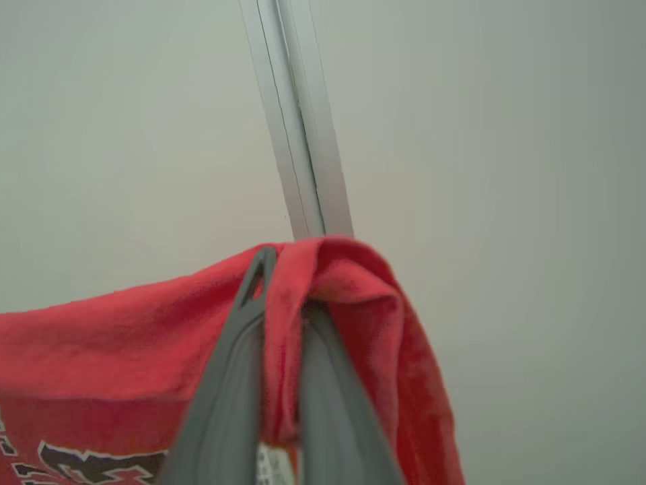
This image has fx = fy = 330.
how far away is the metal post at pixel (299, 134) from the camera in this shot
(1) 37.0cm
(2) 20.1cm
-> 1
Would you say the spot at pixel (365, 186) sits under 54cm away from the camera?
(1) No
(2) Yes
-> 2
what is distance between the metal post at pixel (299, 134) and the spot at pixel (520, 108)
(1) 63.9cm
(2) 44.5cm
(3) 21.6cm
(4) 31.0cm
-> 3
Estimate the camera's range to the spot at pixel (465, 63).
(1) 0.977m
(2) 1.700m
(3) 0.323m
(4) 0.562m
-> 3
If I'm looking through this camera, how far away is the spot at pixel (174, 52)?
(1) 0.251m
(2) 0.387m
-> 2
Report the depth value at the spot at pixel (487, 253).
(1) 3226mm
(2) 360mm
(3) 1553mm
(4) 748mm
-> 2
